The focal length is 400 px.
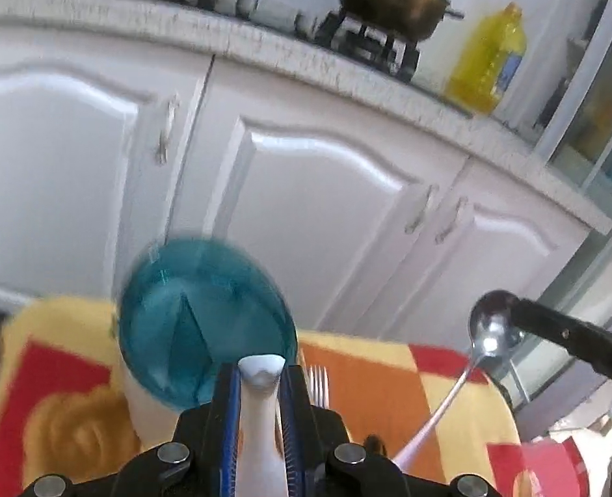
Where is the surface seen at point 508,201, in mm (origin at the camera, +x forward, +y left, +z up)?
(722, -405, 99)

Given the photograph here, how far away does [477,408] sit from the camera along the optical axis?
1.551 ft

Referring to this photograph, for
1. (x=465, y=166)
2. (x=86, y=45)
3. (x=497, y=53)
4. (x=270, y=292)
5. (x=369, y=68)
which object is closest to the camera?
(x=270, y=292)

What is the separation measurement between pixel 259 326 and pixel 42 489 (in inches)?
9.16

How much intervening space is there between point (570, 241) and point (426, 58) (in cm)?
65.8

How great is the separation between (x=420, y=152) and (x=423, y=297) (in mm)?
352

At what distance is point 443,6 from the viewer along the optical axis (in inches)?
27.62

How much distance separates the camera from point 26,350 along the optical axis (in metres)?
0.290

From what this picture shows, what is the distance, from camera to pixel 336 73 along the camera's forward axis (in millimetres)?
522

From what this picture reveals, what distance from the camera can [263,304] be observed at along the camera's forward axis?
293 millimetres

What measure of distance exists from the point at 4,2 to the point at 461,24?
1.138 m

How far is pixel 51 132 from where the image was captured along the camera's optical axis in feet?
1.717

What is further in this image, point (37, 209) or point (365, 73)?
point (37, 209)

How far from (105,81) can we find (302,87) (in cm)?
28.7

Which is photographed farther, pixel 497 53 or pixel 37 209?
pixel 497 53

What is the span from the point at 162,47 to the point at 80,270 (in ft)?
1.518

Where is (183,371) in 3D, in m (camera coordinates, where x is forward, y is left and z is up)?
(0.262, 0.085, -0.086)

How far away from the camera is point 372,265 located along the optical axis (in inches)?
30.86

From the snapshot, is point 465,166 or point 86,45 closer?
point 86,45

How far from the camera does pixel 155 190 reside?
622mm

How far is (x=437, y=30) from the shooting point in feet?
3.356

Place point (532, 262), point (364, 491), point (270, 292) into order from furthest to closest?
point (532, 262), point (270, 292), point (364, 491)

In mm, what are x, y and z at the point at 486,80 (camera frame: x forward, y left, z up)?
(974, -512, 473)
